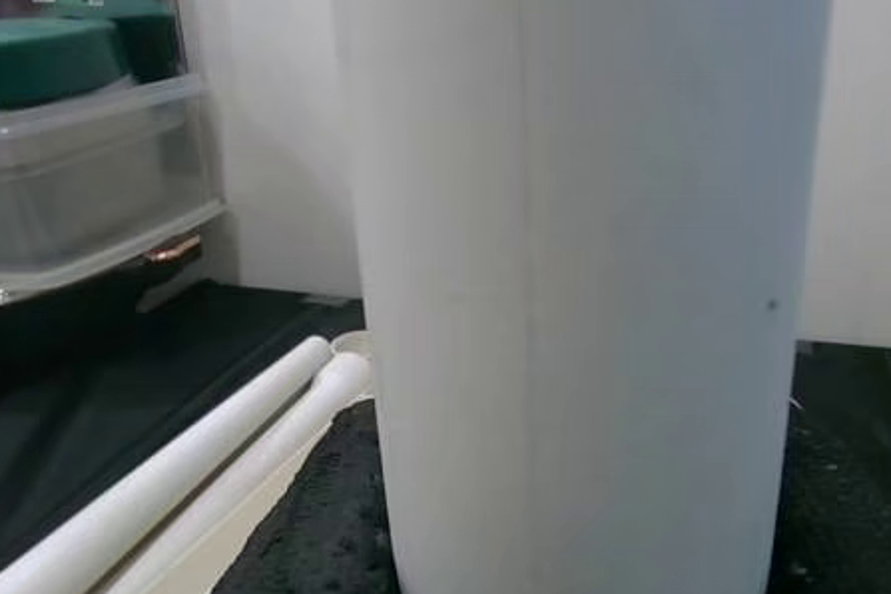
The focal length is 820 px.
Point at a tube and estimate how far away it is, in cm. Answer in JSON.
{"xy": [581, 46], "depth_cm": 5.1}
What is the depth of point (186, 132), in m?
0.77
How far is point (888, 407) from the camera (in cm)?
63.3
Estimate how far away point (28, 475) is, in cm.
54.6
